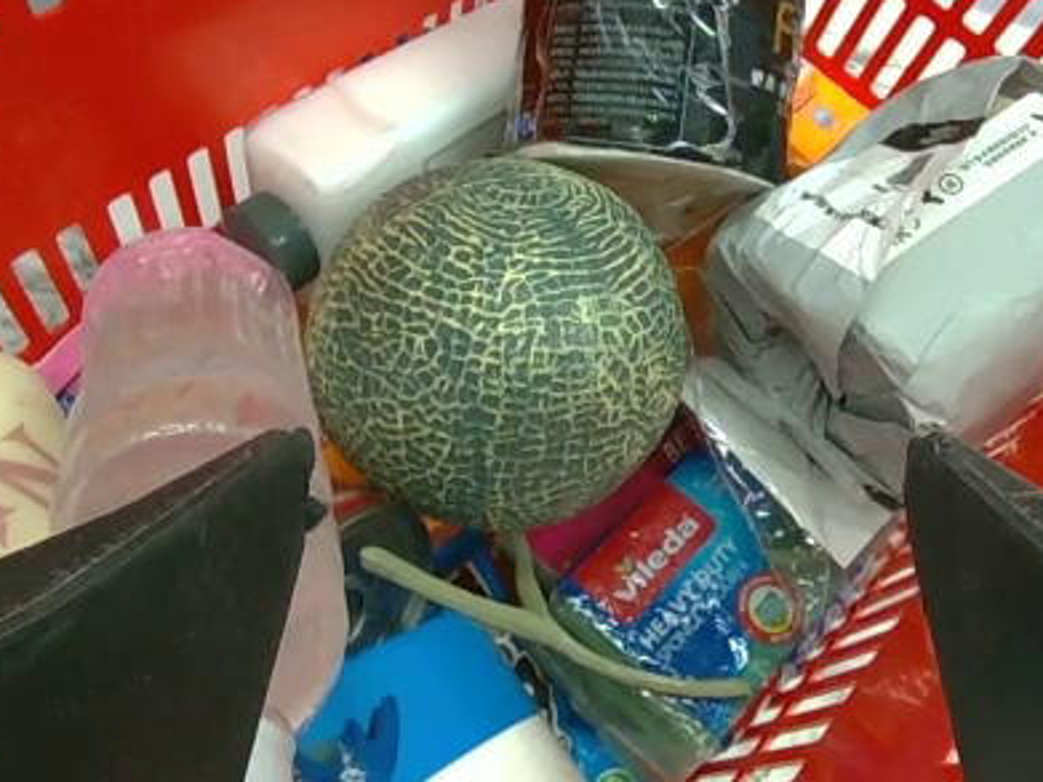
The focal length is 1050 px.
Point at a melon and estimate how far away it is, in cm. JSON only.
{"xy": [497, 337], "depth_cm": 28.5}
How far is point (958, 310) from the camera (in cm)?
31.9
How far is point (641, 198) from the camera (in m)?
0.349
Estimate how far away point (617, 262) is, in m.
0.305
